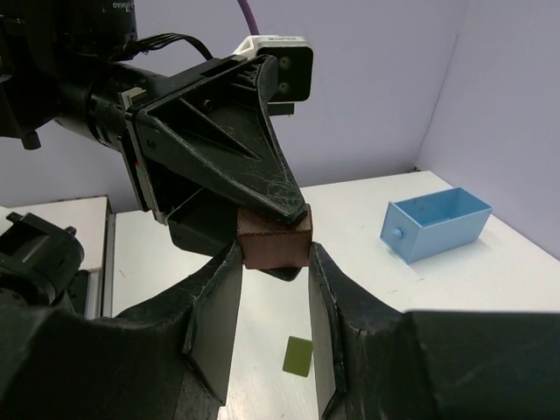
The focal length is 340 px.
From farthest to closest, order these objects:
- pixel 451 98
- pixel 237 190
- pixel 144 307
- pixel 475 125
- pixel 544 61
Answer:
pixel 451 98 → pixel 475 125 → pixel 544 61 → pixel 237 190 → pixel 144 307

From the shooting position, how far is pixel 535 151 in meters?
0.597

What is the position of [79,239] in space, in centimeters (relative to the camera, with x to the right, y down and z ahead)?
(-32.6, 5.0, 53.1)

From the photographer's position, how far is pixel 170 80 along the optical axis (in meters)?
0.179

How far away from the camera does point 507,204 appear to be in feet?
2.166

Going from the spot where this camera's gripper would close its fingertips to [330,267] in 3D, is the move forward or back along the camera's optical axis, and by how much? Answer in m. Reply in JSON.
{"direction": "back", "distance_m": 0.037}

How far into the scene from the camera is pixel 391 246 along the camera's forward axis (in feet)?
1.888

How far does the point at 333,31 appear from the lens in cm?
61.9

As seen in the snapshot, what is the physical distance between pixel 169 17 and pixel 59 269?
39.8cm

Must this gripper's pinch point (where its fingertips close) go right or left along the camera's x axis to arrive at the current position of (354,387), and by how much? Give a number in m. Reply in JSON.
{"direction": "right", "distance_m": 0.017}

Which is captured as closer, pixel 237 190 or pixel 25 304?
pixel 237 190

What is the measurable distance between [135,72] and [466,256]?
0.563 meters

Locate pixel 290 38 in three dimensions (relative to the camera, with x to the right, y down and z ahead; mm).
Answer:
(2, -120, 243)

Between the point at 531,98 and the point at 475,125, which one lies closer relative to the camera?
the point at 531,98

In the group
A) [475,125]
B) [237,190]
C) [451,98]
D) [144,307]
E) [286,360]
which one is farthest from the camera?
[451,98]

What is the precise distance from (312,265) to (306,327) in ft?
1.130

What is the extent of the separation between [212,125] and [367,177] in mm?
727

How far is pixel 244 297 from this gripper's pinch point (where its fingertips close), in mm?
339

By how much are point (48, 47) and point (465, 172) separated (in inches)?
29.94

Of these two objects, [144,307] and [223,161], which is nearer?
[144,307]

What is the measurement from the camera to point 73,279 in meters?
0.460

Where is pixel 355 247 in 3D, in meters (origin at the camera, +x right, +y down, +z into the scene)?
(0.113, 0.066, 0.572)

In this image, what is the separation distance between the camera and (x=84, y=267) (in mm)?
482

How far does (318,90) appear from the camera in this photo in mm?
674

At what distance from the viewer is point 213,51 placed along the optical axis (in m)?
0.564

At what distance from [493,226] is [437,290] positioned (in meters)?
0.244

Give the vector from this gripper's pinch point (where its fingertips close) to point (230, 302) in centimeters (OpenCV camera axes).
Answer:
(-1.4, 1.4, -3.0)
